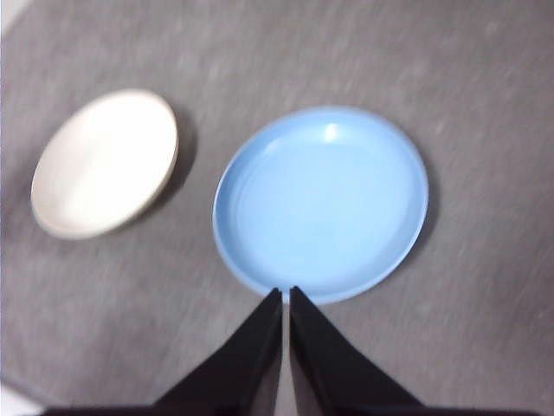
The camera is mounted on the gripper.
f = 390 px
From the surface at x=130, y=213 to the surface at x=423, y=287 it is 0.298 m.
Along the camera's viewing axis, the surface at x=423, y=287 is 0.319 m out.
From the look of it, the surface at x=280, y=399 is 0.314 m from the camera.
Comparing the surface at x=531, y=348 and the surface at x=74, y=335, the more distant object is the surface at x=74, y=335.
The camera is separated from the surface at x=377, y=338 by 0.313 m.
From the lens, the surface at x=130, y=213 is about 0.415 m away.
The camera is separated from the surface at x=488, y=171 by 0.345 m.
